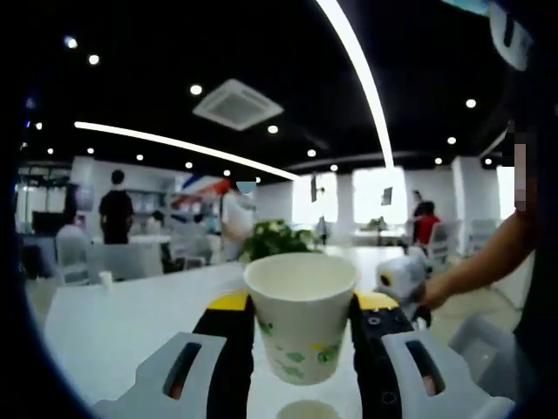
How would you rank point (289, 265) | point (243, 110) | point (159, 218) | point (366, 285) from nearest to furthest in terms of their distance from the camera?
point (289, 265), point (366, 285), point (243, 110), point (159, 218)

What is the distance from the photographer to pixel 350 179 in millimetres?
5688

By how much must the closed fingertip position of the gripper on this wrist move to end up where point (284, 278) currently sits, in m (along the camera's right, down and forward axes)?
(-0.007, -0.002, 0.010)

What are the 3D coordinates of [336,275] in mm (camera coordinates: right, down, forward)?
(28, 44, 128)

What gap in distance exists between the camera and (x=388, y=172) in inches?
199.91

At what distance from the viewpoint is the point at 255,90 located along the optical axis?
5.652 feet

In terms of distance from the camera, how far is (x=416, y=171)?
462.8cm

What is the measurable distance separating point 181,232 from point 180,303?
7.097 ft

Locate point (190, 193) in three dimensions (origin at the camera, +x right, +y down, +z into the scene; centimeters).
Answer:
(-324.2, -62.5, 492.3)

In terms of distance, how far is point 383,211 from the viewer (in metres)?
5.086

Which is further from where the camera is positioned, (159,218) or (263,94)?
(159,218)

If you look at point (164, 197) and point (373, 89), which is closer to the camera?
point (373, 89)

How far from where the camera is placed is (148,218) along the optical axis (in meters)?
3.611

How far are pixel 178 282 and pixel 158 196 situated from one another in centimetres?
454.3

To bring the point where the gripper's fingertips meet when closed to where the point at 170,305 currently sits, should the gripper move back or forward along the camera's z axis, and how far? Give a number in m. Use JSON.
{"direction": "forward", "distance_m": 0.391}

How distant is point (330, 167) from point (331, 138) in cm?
200.9

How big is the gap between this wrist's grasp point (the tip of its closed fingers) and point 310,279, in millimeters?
18

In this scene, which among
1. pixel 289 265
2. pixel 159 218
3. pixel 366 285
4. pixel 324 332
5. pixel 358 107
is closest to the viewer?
pixel 324 332

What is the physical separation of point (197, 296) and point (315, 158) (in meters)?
5.149

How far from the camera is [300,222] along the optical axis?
6346 millimetres

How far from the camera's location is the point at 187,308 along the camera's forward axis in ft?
1.730

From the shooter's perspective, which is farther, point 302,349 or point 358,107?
point 358,107

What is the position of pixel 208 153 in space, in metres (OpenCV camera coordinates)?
(-2.010, -1.371, 3.694)

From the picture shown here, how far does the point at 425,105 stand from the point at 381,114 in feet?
3.325

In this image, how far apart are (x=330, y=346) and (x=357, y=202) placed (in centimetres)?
573.5

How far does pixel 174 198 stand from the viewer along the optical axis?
441.4 cm

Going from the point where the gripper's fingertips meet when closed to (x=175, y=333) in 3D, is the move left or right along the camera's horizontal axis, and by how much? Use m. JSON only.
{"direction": "left", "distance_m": 0.349}
